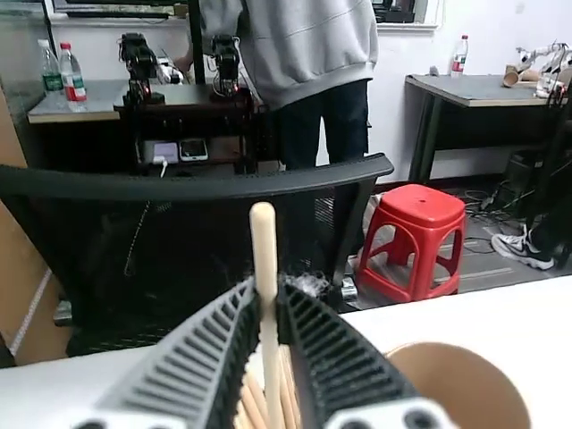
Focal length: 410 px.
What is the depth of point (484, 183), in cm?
260.7
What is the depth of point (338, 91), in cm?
123.1
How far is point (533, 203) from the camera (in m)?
2.069
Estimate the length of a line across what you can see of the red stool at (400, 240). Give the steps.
True size ≈ 36.3 cm
Endpoints: (367, 233), (459, 255)
Size in the image = √((459 - 367)² + (255 - 233)²) = 95 px
